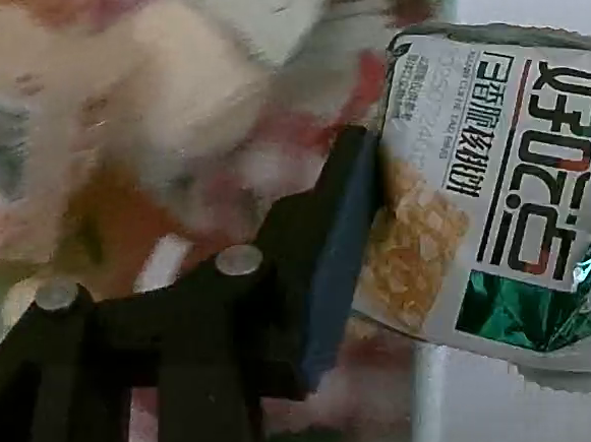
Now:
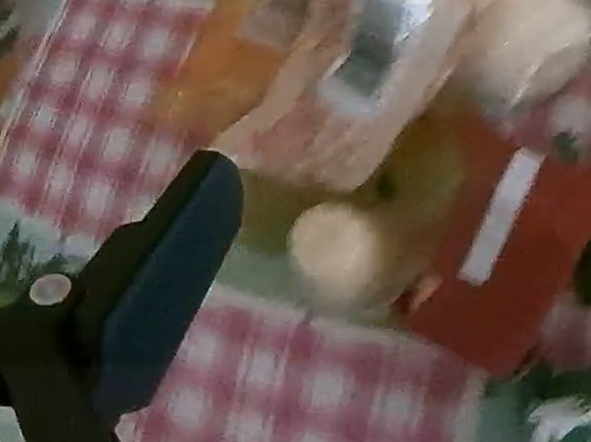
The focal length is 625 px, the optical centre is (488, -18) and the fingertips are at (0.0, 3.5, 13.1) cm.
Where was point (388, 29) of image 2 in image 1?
[5, 135]
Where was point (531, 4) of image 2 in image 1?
[185, 62]
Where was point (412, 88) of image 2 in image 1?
[51, 180]
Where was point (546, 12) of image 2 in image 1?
[199, 71]
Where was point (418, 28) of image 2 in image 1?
[33, 129]
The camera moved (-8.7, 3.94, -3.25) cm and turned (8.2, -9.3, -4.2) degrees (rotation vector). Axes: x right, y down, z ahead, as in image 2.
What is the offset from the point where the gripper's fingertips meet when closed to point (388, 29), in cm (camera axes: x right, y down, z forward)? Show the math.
In image 1: (5, 135)
Lens distortion: too large to triangulate
Depth: about 18.0 cm
Right of the camera = (x - centre x) * depth / focal length = (388 - 488) * 18.0 / 625 = -2.9 cm
Down from the camera = (y - centre y) * depth / focal length = (29 - (-18)) * 18.0 / 625 = 1.4 cm
From the fingertips = (right, down, depth) - fingertips = (-2.9, 1.4, 18.0) - (0.0, 3.5, 13.1) = (-2.9, -2.1, 4.9) cm
Would the fingertips close on that exact spot? no
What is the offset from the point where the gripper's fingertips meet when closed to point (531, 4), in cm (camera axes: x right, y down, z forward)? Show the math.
In image 1: (185, 62)
Lens distortion: too large to triangulate
Depth: about 22.5 cm
Right of the camera = (x - centre x) * depth / focal length = (531 - 488) * 22.5 / 625 = 1.5 cm
Down from the camera = (y - centre y) * depth / focal length = (4 - (-18)) * 22.5 / 625 = 0.8 cm
From the fingertips = (right, down, depth) - fingertips = (1.5, 0.8, 22.5) - (0.0, 3.5, 13.1) = (1.5, -2.7, 9.4) cm
Would the fingertips close on that exact spot? no
